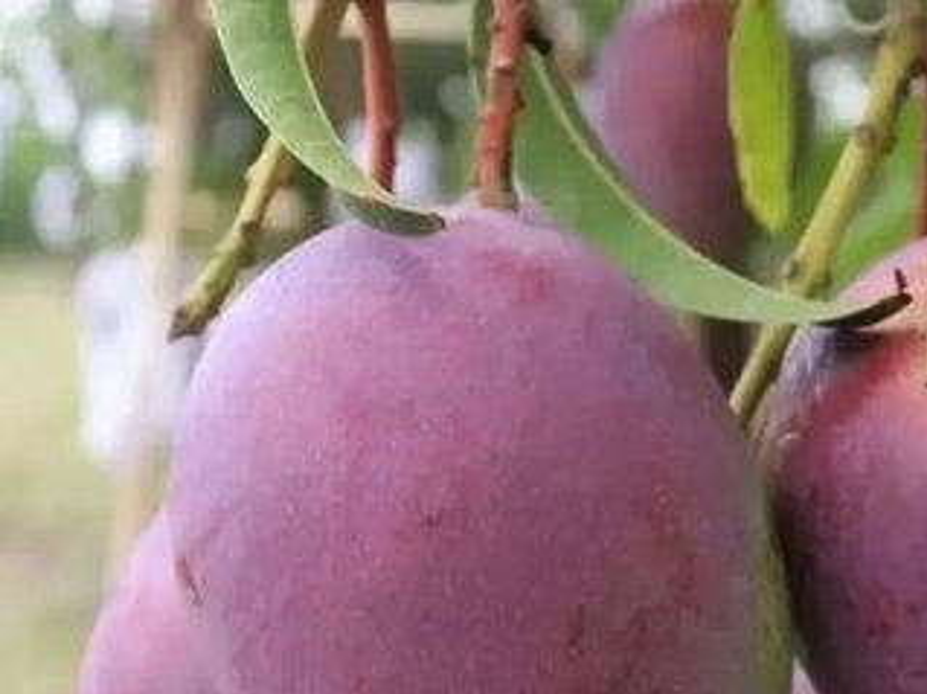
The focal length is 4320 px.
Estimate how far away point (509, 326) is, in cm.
62.2
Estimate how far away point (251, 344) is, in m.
0.636
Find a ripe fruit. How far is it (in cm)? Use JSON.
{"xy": [486, 602], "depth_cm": 60.8}
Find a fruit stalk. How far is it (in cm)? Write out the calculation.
Position in the image: (838, 201)
Edge pixels: (742, 425), (919, 13)
Apparent size = sqrt((919 - 742)^2 + (425 - 13)^2) = 448 px
Physical size ≈ 7.3 cm
Distance = focal length * physical size / apparent size = 4320 * 7.3 / 448 = 70.4 cm
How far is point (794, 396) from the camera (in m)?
0.669
